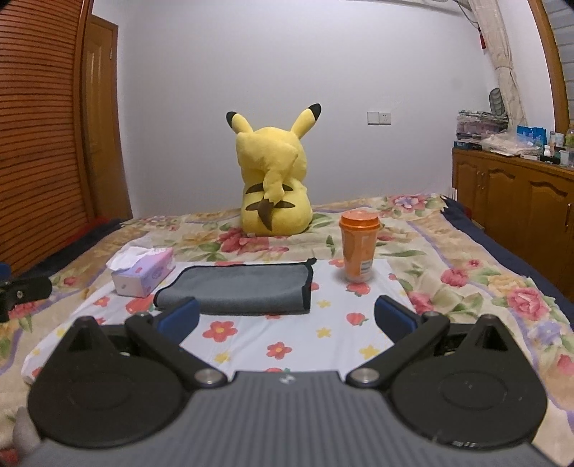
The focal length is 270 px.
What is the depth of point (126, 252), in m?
0.543
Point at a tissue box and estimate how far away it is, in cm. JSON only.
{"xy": [136, 281], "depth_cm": 48.3}
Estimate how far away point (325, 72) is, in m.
1.526
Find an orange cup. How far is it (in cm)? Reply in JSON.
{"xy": [359, 226], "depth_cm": 47.4}
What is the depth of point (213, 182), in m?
1.827
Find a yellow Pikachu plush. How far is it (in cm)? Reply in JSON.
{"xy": [272, 158], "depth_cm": 75.2}
